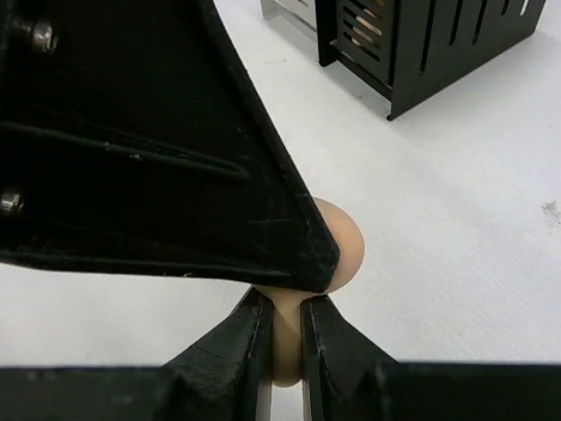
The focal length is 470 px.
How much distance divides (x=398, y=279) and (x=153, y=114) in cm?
27.2

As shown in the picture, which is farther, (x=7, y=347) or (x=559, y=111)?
(x=559, y=111)

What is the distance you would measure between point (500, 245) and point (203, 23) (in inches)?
12.24

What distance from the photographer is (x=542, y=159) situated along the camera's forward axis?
14.87 inches

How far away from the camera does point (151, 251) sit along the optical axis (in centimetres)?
10.1

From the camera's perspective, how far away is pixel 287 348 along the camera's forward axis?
0.124 metres

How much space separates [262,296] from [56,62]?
7.2 cm

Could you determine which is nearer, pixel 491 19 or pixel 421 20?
pixel 421 20

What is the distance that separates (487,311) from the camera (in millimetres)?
312

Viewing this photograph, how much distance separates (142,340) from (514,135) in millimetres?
339

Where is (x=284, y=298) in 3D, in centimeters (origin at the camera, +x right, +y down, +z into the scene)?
(0.1, 2.3, 12.4)

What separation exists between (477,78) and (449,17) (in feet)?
0.308

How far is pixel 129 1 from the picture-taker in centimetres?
8.5

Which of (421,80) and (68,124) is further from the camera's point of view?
(421,80)

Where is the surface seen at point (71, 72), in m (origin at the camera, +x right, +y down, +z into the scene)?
(-0.037, -0.025, 0.085)

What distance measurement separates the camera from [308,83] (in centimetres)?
46.4

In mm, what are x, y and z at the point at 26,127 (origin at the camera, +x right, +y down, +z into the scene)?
(-43, -14, 81)

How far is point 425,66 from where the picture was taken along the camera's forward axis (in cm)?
39.6

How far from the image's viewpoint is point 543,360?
11.38 inches

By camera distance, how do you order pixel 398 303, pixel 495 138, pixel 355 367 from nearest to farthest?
pixel 355 367, pixel 398 303, pixel 495 138

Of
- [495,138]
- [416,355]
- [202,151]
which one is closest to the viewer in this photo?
[202,151]

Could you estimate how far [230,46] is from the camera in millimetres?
92

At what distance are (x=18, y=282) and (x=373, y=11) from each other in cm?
35.3
